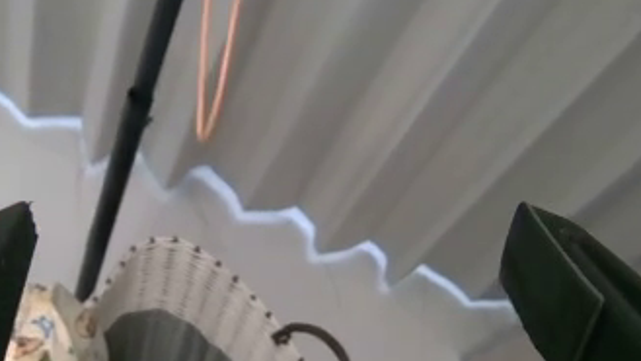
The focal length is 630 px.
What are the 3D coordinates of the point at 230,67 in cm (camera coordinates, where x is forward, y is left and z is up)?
(123.3, 17.8, 21.8)

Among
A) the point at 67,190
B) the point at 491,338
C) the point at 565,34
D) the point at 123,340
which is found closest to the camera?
the point at 123,340

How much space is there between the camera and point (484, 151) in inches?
51.50

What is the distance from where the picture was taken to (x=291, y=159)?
4.544 ft

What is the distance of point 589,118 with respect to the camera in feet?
4.09

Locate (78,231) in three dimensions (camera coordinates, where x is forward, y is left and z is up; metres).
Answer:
(1.278, 0.514, -0.106)

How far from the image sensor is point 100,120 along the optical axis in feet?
4.36

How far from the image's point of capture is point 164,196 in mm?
1435

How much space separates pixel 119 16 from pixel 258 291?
2.107 feet

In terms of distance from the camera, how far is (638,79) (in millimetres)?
1189

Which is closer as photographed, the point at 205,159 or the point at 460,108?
the point at 460,108

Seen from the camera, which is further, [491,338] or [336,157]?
[491,338]

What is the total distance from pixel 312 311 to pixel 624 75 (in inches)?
29.42

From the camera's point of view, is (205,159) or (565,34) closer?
(565,34)

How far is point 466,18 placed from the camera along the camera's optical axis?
111.7cm

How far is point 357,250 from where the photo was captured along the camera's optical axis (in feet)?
5.16

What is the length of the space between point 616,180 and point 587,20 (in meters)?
0.38

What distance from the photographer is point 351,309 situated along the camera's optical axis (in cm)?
146.8

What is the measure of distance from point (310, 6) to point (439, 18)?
0.22 meters

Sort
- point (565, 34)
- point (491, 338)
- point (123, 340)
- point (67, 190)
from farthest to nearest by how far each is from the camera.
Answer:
point (491, 338) → point (67, 190) → point (565, 34) → point (123, 340)

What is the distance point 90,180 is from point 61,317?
0.83m

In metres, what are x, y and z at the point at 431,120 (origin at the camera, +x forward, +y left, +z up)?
(1.263, -0.205, 0.112)

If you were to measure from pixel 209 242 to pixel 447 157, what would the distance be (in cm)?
54.2
